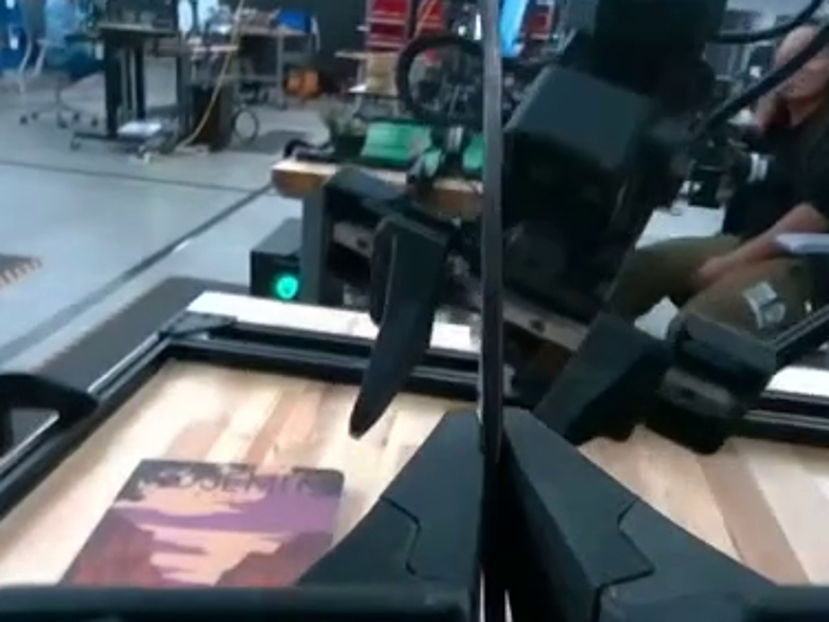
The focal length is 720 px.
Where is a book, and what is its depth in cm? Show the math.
Pixel: (210, 523)
Edges: (98, 524), (334, 524)
Size in pixels = 334 - 98 = 236 px
Physical size ~ 15.4 cm
Distance = focal length * physical size / size in pixels = 720 * 15.4 / 236 = 47.0 cm
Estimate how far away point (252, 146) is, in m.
5.69
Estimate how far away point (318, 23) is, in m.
5.23
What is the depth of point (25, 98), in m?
5.65
